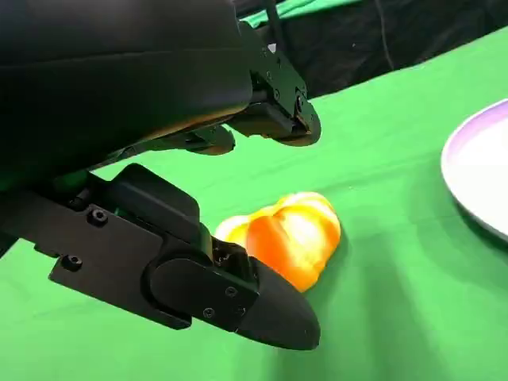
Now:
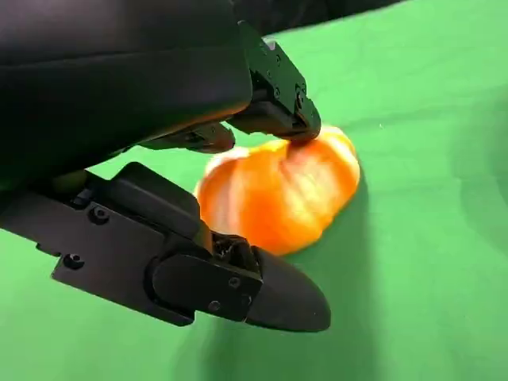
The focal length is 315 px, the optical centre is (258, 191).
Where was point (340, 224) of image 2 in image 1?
[331, 269]
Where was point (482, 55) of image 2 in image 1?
[417, 127]
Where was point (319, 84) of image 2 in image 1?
[295, 157]
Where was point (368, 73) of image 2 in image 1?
[334, 145]
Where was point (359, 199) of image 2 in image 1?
[343, 248]
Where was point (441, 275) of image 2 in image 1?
[412, 299]
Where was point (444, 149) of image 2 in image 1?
[401, 202]
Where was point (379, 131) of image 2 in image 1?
[349, 192]
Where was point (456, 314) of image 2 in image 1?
[427, 326]
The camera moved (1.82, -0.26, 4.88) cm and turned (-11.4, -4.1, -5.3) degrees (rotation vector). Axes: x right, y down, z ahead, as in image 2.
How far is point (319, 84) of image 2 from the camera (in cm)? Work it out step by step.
Same point in image 1: (295, 157)
Lens distortion: small
Without the rotation = (295, 157) rotated by (11.4, 4.1, 5.3) degrees = (326, 96)
Shift in y = 96 − 84 = 12 px
Pixels from centre = 96 − 191 = -95 px
Depth = (focal length × move down − pixels from centre × move ahead) ÷ shift = (315 × (-0.26) − (-95) × 4.88) ÷ 12 = (-81.9 − (-463.6)) ÷ 12 = 381.7 ÷ 12 = 31.8 cm
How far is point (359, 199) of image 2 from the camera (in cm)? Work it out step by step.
Same point in image 1: (343, 248)
Lens distortion: small
Without the rotation = (343, 248) rotated by (11.4, 4.1, 5.3) degrees = (363, 194)
Shift in y = 194 − 199 = -5 px, too small to triangulate
Estimated depth ≈ 19.6 cm
